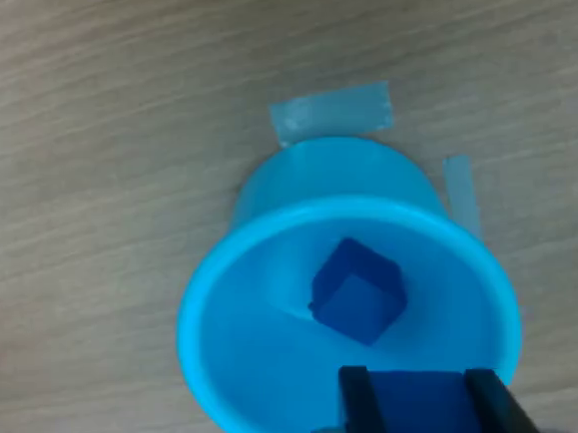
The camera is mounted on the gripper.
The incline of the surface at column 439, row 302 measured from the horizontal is 85°.
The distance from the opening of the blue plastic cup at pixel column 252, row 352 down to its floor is 6.9cm.
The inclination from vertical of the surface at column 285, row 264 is 83°.
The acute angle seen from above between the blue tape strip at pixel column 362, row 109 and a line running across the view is 11°.
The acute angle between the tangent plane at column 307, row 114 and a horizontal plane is 1°.
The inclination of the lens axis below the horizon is 62°.
